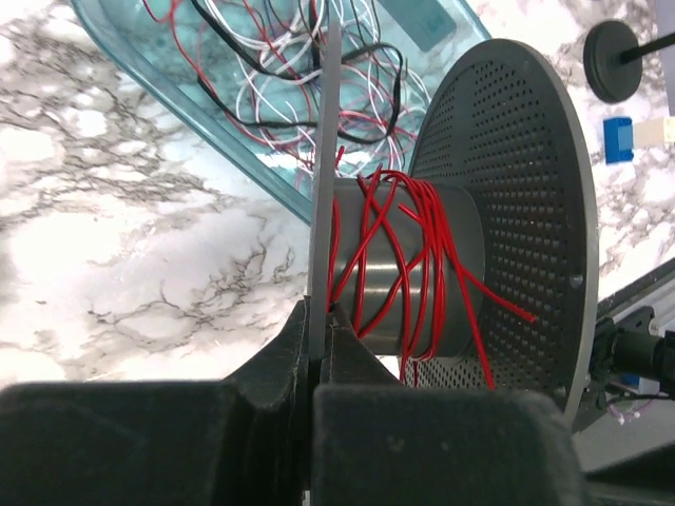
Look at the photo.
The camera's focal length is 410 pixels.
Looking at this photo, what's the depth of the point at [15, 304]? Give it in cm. Estimated at 29.8 cm.
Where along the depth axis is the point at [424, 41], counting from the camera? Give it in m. 0.407 m from the camera.
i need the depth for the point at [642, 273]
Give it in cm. It's 64.6 cm away.
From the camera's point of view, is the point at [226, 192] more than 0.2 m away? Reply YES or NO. YES.
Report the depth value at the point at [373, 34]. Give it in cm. 42.1 cm.
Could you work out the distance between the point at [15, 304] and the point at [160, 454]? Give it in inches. Looks like 13.7 in.
